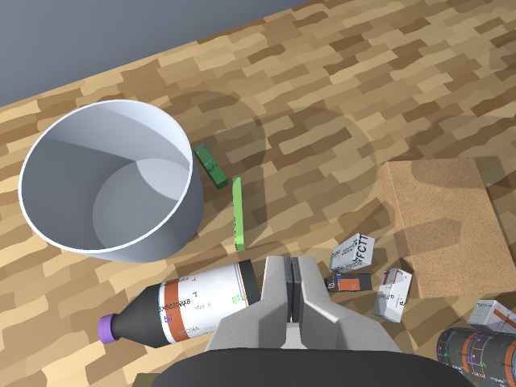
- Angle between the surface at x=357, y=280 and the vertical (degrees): 90
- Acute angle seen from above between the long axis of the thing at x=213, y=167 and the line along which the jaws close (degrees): 55
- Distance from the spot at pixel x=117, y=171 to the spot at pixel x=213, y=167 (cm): 15
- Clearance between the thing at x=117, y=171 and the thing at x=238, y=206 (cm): 4
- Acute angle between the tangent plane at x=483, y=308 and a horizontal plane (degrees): 90
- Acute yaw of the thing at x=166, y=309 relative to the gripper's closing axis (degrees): 16
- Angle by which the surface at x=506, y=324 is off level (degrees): 0
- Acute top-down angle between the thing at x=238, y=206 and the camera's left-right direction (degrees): 86
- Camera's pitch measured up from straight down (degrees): 21
